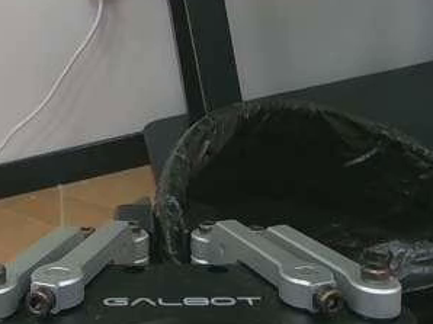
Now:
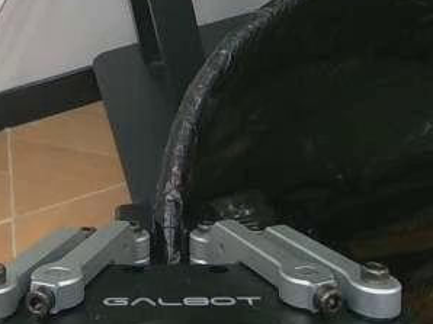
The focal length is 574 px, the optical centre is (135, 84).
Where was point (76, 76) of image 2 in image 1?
[127, 140]
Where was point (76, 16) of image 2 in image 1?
[130, 86]
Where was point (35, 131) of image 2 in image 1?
[86, 190]
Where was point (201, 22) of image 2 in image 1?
[246, 97]
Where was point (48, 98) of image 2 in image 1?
[100, 159]
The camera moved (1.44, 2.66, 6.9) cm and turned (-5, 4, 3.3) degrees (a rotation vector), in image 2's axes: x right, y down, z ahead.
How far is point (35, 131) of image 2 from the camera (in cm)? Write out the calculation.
Same point in image 1: (86, 190)
Lens distortion: small
Without the rotation = (86, 190) rotated by (5, -4, -3.3) degrees = (51, 143)
Shift in x = 51 − 35 = 16 px
Pixels from centre = 51 − 135 = -84 px
Depth = (focal length × move right − pixels from centre × move ahead) ÷ shift = (574 × 1.44 − (-84) × 6.9) ÷ 16 = (826.56 − (-579.6)) ÷ 16 = 1406.16 ÷ 16 = 87.9 cm
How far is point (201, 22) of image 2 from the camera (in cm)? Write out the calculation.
Same point in image 1: (246, 97)
Lens distortion: small
Without the rotation = (246, 97) rotated by (5, -4, -3.3) degrees = (204, 42)
Shift in y = 42 − 22 = 20 px
Pixels from centre = 42 − 84 = -42 px
Depth = (focal length × move down − pixels from centre × move ahead) ÷ shift = (574 × 2.66 − (-42) × 6.9) ÷ 20 = (1526.84 − (-289.8)) ÷ 20 = 1816.64 ÷ 20 = 90.8 cm
